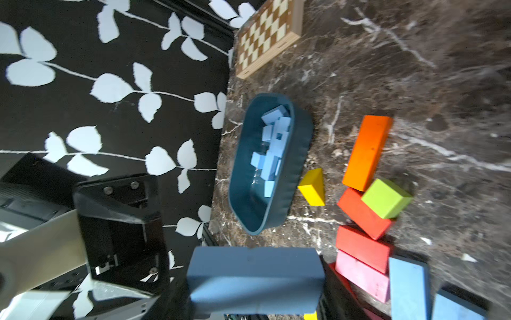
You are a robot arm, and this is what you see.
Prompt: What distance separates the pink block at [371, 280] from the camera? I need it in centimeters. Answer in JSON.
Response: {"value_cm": 20.8}

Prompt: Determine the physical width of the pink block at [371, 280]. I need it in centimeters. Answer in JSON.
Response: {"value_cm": 2.8}

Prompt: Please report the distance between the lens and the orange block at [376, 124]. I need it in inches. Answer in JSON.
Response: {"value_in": 8.6}

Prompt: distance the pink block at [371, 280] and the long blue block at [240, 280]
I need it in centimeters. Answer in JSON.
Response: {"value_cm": 21.0}

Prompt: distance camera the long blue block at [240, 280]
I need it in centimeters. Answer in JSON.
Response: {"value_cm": 7.7}

